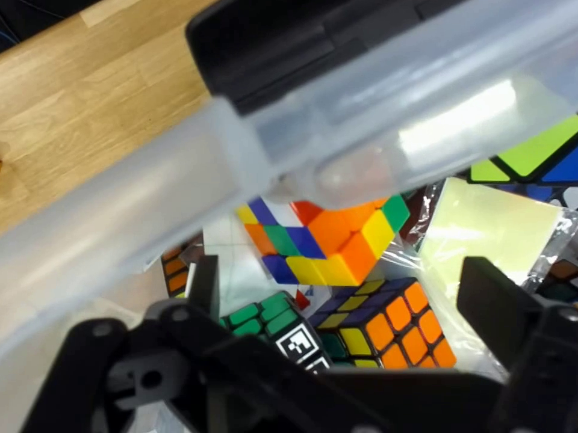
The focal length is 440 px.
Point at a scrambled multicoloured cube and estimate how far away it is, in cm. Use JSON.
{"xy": [321, 245], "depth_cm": 19.5}
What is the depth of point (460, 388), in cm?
9.2
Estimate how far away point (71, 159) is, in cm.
32.8
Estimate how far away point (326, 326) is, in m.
0.241
